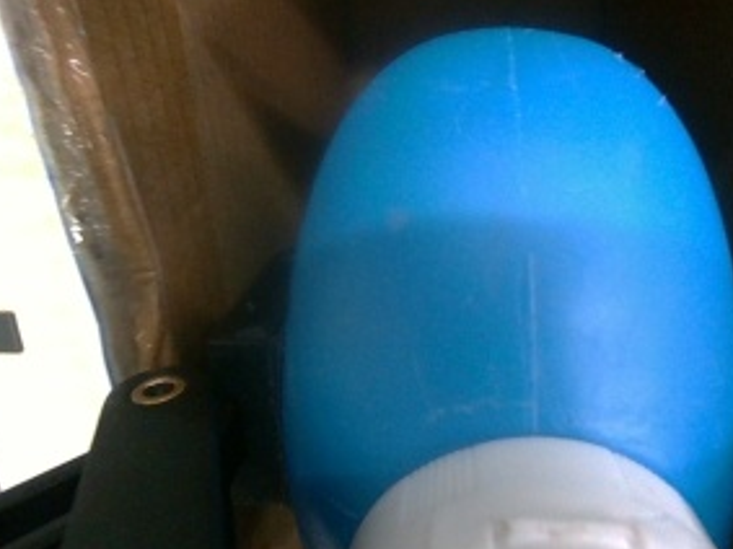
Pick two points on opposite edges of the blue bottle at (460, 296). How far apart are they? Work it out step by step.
Physical span ≈ 6.0 cm
Endpoints: (290, 307), (730, 281)
Span in the image = √((730 − 290)² + (307 − 281)²) = 441 px
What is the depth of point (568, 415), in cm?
6.4
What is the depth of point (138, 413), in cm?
6.8
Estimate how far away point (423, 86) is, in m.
0.08
